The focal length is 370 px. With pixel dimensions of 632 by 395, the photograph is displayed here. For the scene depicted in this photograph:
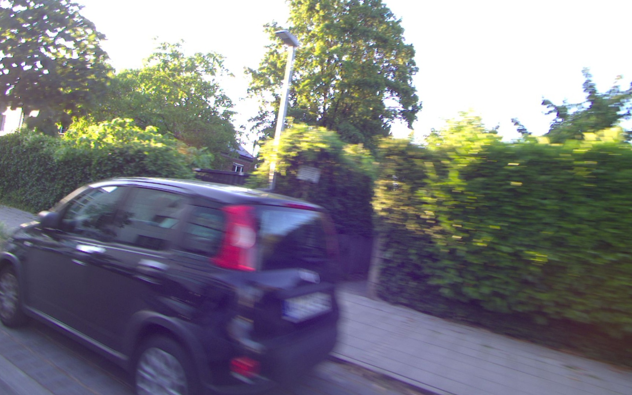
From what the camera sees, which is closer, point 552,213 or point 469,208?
point 552,213

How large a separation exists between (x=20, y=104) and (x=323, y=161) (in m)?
5.43

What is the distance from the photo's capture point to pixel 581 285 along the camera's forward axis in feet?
15.2

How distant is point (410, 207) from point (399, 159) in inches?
30.3

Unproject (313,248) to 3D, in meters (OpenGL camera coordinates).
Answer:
(-0.02, -0.38, -2.84)

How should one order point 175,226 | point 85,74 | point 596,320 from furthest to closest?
point 85,74, point 596,320, point 175,226

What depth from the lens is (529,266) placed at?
16.3ft

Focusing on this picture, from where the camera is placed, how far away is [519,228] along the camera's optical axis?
4.98 m

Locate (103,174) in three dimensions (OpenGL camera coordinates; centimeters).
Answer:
(-610, 64, -1051)

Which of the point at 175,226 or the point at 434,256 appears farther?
the point at 434,256

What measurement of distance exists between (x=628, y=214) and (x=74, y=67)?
8.37 metres

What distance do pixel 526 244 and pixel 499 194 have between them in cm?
72

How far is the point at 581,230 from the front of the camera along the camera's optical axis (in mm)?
4652

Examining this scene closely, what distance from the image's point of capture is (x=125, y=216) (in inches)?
109

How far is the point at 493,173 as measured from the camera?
521cm

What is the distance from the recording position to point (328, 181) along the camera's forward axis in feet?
26.6

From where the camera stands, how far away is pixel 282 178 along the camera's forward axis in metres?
7.84

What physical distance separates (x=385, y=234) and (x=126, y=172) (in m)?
7.53

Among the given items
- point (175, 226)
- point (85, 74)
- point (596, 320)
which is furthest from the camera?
point (85, 74)

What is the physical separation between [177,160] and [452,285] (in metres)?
8.18

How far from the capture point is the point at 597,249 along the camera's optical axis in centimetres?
464

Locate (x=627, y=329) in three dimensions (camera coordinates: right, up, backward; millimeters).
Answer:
(3740, -1530, -4489)

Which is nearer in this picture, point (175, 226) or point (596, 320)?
point (175, 226)
